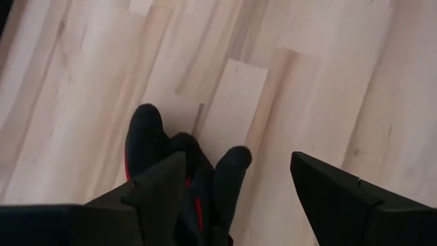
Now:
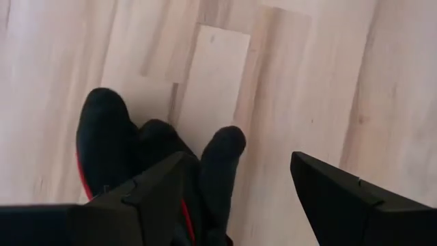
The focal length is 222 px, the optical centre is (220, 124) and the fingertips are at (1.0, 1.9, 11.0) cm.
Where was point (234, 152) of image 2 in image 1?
[242, 167]
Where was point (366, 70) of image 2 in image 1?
[365, 109]
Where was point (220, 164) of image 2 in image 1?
[229, 175]
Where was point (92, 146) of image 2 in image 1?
[136, 150]
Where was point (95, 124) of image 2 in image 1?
[140, 133]
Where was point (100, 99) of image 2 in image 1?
[144, 113]
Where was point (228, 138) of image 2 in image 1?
[237, 155]
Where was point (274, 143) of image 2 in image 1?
[278, 162]
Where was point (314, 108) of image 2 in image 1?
[316, 137]
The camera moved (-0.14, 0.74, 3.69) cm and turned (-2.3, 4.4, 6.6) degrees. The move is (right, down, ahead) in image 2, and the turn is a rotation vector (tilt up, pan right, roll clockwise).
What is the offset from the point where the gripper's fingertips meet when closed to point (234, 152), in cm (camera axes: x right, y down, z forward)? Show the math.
Same point in image 1: (242, 167)
Lens distortion: small
Corrected for the turn = (242, 167) rotated by (2.3, -4.4, -6.6) degrees = (229, 156)
Disparity in x = 229 − 234 = -5 px, too small to triangulate
Depth ≈ 12.5 cm
Right of the camera = (x − centre x) × depth ÷ focal length = (234 − 220) × 12.5 ÷ 222 = 0.8 cm
Down from the camera = (y − centre y) × depth ÷ focal length = (152 − 124) × 12.5 ÷ 222 = 1.6 cm
Offset = (right, down, depth) − fingertips = (0.8, 1.6, 12.5) − (1.0, 1.9, 11.0) = (-0.2, -0.3, 1.5) cm
Between the fingers? no
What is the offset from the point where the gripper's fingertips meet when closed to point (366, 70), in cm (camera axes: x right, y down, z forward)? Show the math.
Same point in image 1: (365, 109)
Lens distortion: small
Corrected for the turn = (365, 109) rotated by (2.3, -4.4, -6.6) degrees = (339, 86)
Disparity in x = 339 − 366 = -27 px
Pixels from centre = 339 − 220 = 119 px
Depth = (focal length × move right − pixels from centre × move ahead) ÷ disparity = (222 × (-0.14) − 119 × 3.69) ÷ (-27) = (-31.08 − 439.11) ÷ (-27) = -470.19 ÷ (-27) = 17.4 cm
Right of the camera ≈ 11.6 cm
Down from the camera ≈ -4.4 cm
Offset = (right, down, depth) − fingertips = (11.6, -4.4, 17.4) − (1.0, 1.9, 11.0) = (10.6, -6.3, 6.4) cm
Between the fingers? no
